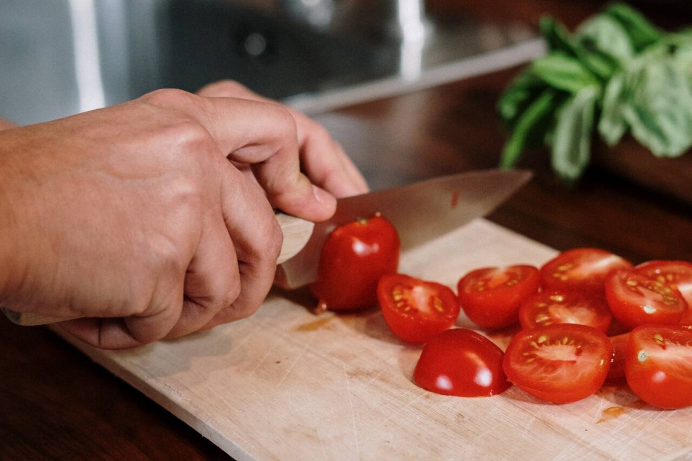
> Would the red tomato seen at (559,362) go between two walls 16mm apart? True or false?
False.
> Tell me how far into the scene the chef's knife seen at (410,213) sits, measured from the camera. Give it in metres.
0.586m.
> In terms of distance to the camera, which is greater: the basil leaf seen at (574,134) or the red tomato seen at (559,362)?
The basil leaf.
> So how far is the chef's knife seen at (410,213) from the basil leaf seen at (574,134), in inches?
6.7in.
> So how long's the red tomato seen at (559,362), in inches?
1.9in.
